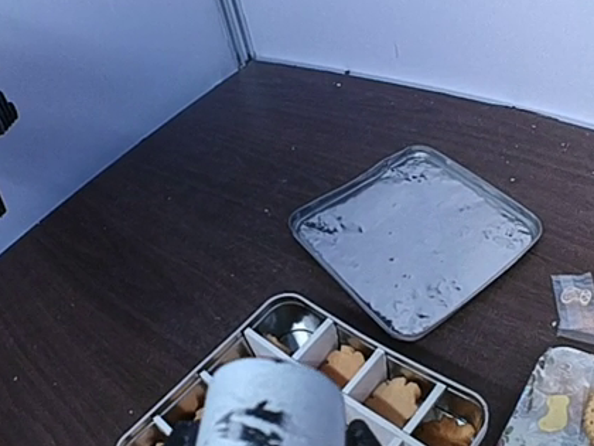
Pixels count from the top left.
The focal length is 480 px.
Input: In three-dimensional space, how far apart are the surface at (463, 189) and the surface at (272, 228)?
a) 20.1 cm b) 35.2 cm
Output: a) 20.1 cm
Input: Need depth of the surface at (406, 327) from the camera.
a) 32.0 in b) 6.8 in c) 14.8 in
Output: c) 14.8 in
